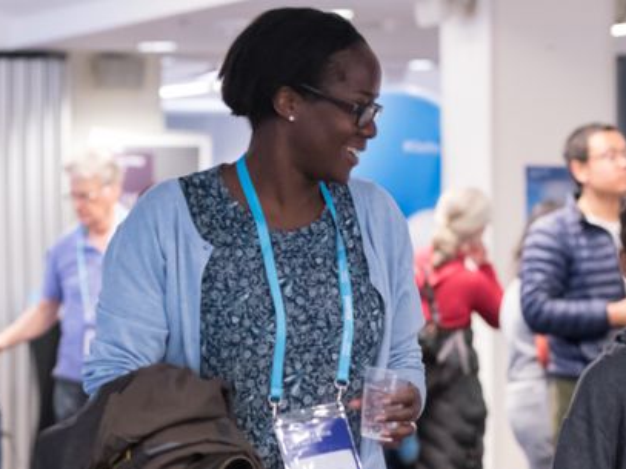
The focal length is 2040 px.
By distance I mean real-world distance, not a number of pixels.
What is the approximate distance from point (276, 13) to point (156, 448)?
1.94ft

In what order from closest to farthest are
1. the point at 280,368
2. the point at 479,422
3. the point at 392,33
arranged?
the point at 280,368
the point at 479,422
the point at 392,33

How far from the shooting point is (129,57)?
42.7ft

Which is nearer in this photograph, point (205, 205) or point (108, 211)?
point (205, 205)

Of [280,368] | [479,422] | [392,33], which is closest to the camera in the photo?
[280,368]

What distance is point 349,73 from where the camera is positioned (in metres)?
2.62

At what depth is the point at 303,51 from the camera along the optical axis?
8.56ft

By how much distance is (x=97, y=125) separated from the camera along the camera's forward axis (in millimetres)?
12988

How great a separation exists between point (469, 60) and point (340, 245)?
6.32 meters

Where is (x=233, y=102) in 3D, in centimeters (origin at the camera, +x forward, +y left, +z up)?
(270, 11, 18)

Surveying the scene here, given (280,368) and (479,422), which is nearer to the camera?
(280,368)

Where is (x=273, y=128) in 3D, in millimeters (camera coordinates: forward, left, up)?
(2648, 52, 138)

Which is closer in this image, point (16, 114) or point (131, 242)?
point (131, 242)

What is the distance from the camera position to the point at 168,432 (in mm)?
2443

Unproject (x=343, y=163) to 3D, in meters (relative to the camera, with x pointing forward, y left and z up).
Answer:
(2.63, -0.04, 0.09)

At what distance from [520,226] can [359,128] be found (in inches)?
250

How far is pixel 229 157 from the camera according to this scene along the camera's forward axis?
18439 millimetres

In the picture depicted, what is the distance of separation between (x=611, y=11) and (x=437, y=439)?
13.1 feet

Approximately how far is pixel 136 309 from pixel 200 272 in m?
0.09

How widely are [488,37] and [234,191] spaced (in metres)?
6.21

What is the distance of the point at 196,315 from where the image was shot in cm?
260

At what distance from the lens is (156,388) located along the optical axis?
247cm

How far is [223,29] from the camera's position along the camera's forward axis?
11.3 m
